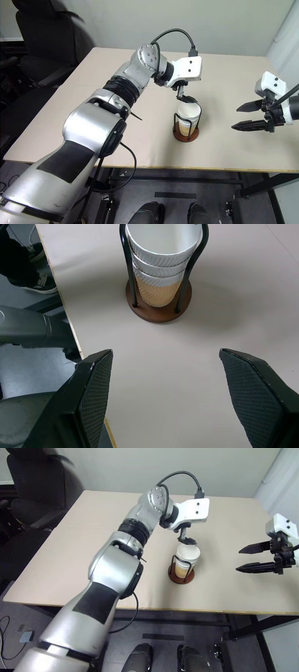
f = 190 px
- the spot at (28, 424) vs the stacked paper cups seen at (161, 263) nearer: The stacked paper cups seen at (161, 263)
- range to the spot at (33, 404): 34.8 cm
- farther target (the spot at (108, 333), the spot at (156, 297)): The spot at (108, 333)
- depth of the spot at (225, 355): 10.0 cm
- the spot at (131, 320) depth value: 30.8 cm
